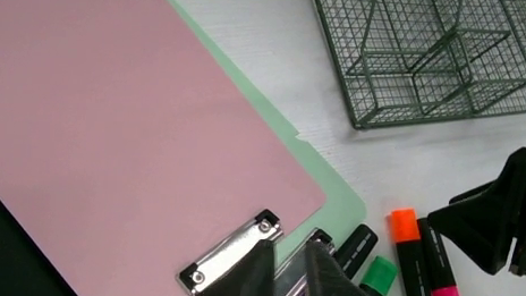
range to the green clipboard at (342,211) from gripper tips: 11 inches
the pink clipboard at (88,106) along-axis distance ahead of gripper: 8 inches
the pink clipboard at (88,106) horizontal offset from tool tip: left by 7 inches
